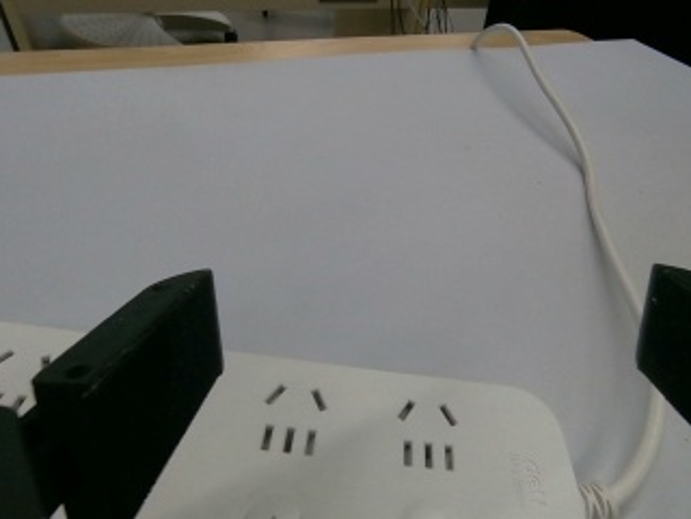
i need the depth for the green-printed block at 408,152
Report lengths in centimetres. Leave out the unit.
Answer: no green-printed block in view
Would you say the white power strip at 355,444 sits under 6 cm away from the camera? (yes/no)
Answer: no
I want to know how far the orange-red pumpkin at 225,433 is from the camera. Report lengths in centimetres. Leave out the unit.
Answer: not in the image
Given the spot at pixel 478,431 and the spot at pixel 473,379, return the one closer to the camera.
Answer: spot at pixel 478,431
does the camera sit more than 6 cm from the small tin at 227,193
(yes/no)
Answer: no small tin in this image
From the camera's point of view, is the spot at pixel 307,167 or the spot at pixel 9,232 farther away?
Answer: spot at pixel 307,167
